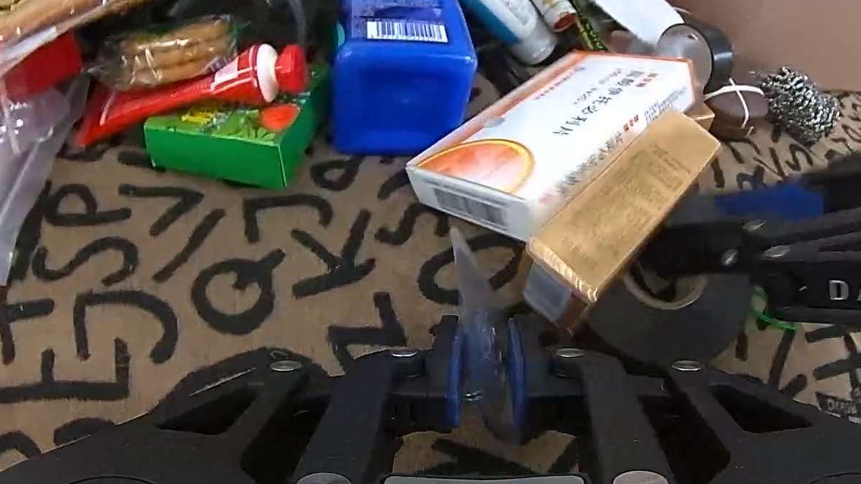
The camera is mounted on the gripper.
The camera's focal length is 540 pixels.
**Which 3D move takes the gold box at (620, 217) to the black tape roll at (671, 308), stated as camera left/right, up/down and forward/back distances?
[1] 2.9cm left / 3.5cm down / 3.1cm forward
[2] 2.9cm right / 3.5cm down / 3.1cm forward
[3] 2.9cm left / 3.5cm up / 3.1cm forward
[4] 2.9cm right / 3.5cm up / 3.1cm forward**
[2] 2.9cm right / 3.5cm down / 3.1cm forward

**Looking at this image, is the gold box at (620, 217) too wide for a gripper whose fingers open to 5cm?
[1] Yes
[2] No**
[2] No

